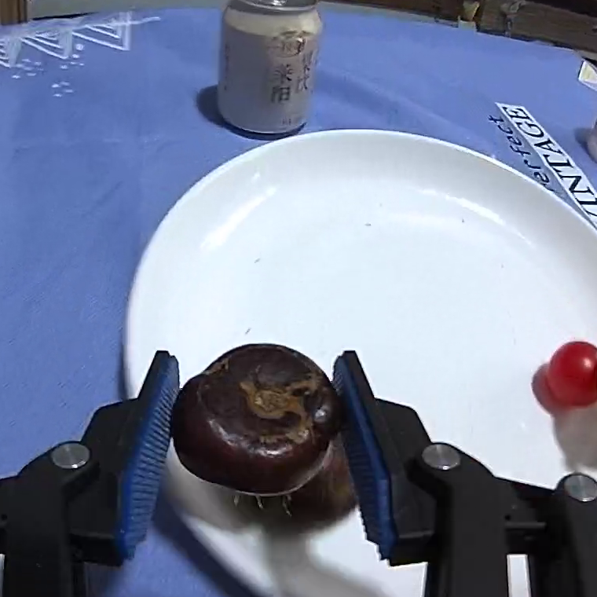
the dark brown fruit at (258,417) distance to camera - 10 centimetres.
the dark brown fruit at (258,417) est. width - 4 centimetres.
